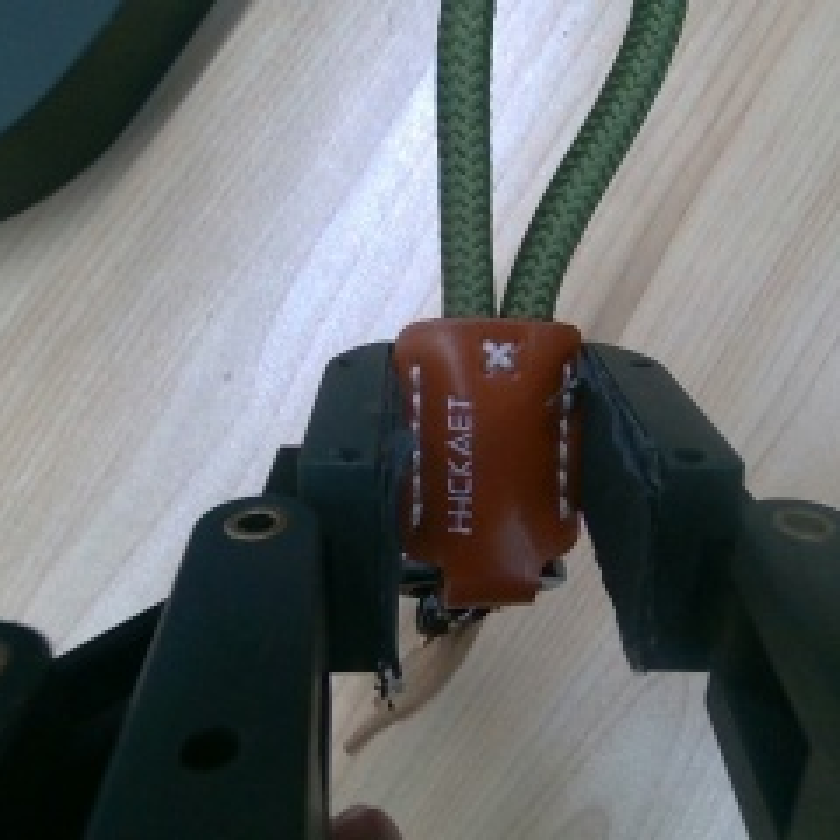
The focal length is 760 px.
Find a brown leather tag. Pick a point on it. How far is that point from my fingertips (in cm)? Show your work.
Where the fingertips would meet: at (474, 387), depth ~ 10.8 cm
Brown leather tag: at (488, 519), depth ~ 9.4 cm
Forward = object depth - fingertip depth = 9.4 - 10.8 = -1.4 cm
Right of the fingertips ~ 0.1 cm
Down from the fingertips ~ 1.7 cm
Straight-line distance = sqrt(forward**2 + right**2 + down**2) = sqrt((-1.4)**2 + 0.1**2 + 1.7**2) = 2.2 cm
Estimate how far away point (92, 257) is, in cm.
18.8
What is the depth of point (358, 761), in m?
0.181
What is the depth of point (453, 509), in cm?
9.4
